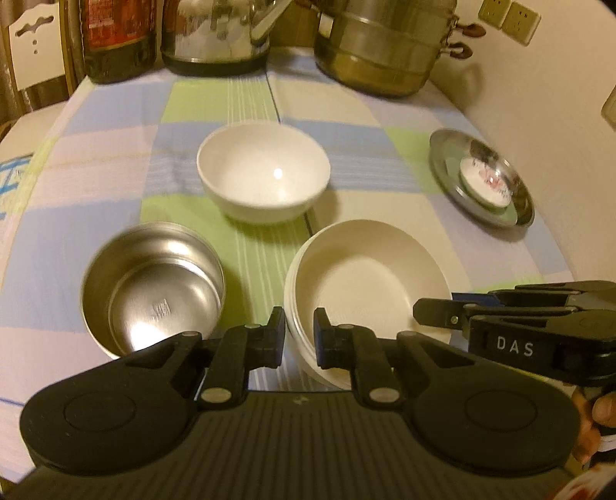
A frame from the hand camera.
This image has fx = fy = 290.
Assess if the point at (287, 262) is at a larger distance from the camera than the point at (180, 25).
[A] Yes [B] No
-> [B] No
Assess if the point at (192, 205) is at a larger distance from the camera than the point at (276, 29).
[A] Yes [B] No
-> [B] No
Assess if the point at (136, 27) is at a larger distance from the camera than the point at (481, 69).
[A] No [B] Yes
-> [A] No
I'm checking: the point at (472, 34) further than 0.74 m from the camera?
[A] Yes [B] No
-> [B] No
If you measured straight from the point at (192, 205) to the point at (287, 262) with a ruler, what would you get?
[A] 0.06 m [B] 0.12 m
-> [B] 0.12 m
